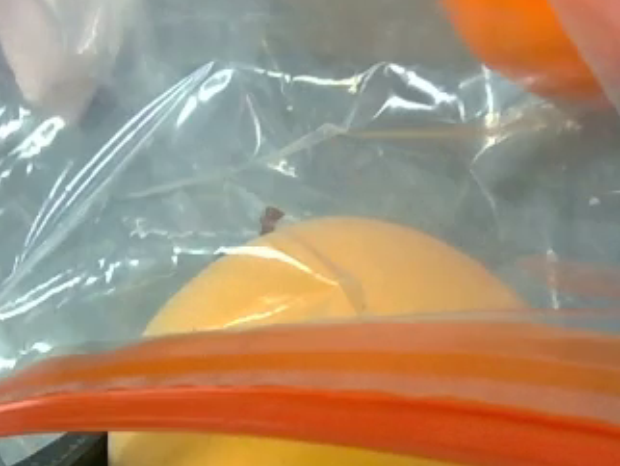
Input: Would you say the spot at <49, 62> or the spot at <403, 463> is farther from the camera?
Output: the spot at <49, 62>
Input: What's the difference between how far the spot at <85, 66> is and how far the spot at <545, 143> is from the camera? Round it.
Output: 8 cm
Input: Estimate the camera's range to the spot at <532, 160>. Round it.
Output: 22 cm
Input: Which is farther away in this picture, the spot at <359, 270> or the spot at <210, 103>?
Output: the spot at <210, 103>
